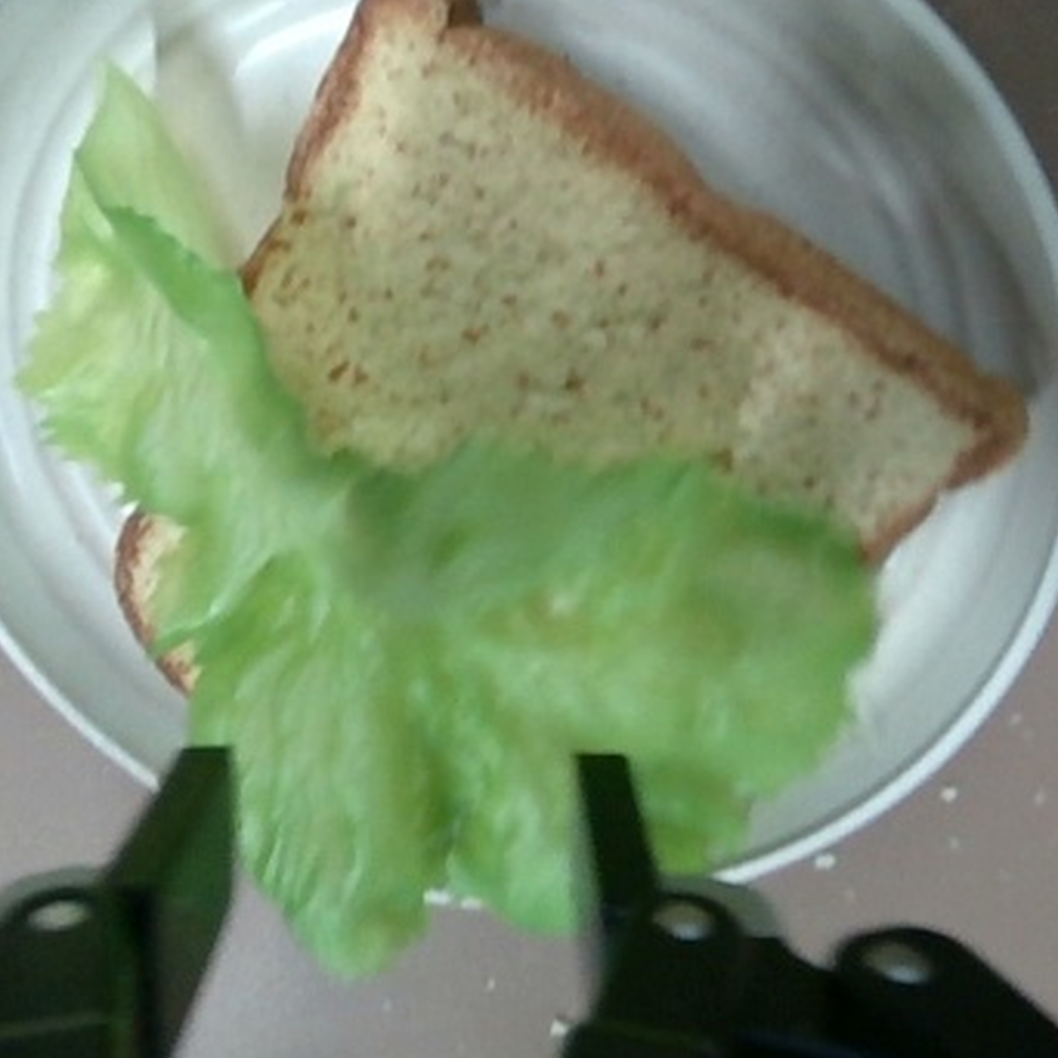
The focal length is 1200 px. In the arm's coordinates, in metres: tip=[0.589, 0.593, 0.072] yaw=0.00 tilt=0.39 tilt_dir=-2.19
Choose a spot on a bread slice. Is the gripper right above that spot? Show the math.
Bread slice: pixel (496, 255)
Where the gripper would land: (408, 818)
Gap right in the picture ≈ 0.001 m
Gap up in the picture ≈ 0.064 m
Picture right, in the arm's axes = (cos(yaw), sin(yaw)) = (cos(0.00), sin(0.00)) = (1.000, 0.000)
Picture up, in the arm's axes = (-sin(yaw), cos(yaw)) = (0.000, 1.000)
Move = gap right × picture right + gap up × picture up = 0.001 × (1.000, 0.000) + 0.064 × (0.000, 1.000) = (0.001, 0.064) m
Goal = tip + move = (0.589, 0.593) + (0.001, 0.064) = (0.590, 0.657) m
Distance to move = √(0.001² + 0.064²) = 0.064 m
Lined up (within 0.02 m)? 0.064 ≥ 0.02, so no
